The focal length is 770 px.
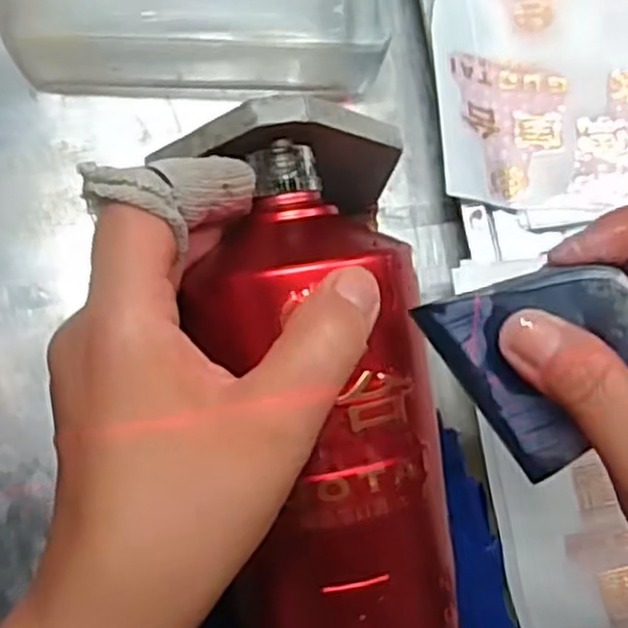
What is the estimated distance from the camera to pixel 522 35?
0.397 m

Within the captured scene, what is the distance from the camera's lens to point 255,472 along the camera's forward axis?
0.674 feet

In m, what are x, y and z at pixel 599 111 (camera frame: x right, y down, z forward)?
(0.149, -0.106, 0.398)

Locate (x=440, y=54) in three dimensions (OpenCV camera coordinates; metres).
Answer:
(0.062, -0.127, 0.376)

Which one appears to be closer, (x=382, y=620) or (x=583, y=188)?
(x=382, y=620)

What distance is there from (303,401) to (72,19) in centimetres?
23.0

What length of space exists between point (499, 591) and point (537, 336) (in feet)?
0.509

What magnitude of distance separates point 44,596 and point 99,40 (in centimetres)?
24.3

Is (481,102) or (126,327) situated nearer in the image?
(126,327)

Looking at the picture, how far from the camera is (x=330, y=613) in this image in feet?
0.868

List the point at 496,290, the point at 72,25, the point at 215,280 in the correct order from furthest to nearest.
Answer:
the point at 72,25 → the point at 215,280 → the point at 496,290

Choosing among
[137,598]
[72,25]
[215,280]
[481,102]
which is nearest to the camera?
[137,598]

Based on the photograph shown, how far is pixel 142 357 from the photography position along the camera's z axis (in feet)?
0.685

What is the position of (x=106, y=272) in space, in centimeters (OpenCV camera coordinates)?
(-5.8, -1.2, 22.0)

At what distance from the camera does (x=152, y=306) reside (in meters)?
0.215

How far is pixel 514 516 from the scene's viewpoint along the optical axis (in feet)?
1.122

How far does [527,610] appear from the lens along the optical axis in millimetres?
333

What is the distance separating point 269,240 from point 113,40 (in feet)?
0.497

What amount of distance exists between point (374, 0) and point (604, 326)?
0.244 meters

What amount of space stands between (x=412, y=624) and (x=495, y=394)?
0.086m

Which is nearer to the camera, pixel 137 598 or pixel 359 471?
pixel 137 598

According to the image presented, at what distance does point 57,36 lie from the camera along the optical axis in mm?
346

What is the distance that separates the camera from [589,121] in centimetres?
39.6
